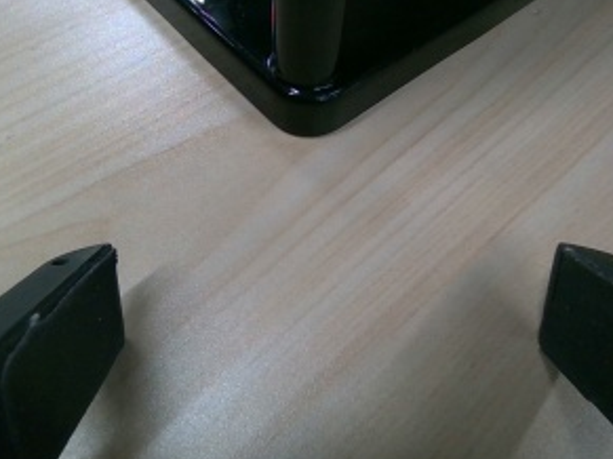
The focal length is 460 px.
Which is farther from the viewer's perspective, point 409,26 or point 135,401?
point 409,26

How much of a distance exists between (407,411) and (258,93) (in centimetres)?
8.6

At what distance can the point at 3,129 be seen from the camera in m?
0.12

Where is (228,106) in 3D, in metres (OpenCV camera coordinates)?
(-0.022, -0.035, 0.128)

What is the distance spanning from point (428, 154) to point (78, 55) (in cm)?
10.7

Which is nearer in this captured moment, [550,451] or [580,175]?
[550,451]

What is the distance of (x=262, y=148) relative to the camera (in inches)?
4.78

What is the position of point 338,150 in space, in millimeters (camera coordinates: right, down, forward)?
(8, -21, 122)

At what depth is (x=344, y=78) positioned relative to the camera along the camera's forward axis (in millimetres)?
116

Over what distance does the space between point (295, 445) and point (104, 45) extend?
0.410ft

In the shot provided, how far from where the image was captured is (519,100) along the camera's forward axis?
0.13m

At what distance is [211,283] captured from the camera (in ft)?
0.34

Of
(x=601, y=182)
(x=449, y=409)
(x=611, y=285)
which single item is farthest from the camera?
(x=601, y=182)

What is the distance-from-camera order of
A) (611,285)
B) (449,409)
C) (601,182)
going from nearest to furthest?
(611,285) < (449,409) < (601,182)

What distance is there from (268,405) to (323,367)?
1.4 cm

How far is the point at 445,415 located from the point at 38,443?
0.07 metres

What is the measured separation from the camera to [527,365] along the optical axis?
0.10m

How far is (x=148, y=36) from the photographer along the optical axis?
13.9 cm

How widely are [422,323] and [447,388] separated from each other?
0.047 feet

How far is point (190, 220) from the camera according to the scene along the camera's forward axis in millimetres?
111

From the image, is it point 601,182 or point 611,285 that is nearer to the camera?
point 611,285

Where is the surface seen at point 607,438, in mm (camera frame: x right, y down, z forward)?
(60, 42, 92)

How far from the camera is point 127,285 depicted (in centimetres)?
10.2
